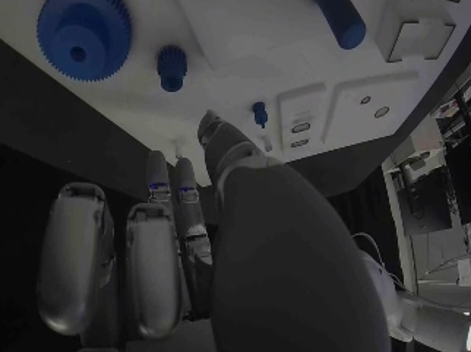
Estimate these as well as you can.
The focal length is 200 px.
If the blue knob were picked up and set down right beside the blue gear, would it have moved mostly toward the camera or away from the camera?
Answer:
Away from the camera
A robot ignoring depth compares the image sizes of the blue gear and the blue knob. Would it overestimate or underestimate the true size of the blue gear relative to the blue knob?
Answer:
Underestimate
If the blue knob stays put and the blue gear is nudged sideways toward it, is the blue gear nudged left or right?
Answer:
Right
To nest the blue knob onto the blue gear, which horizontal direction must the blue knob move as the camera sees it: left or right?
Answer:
Left
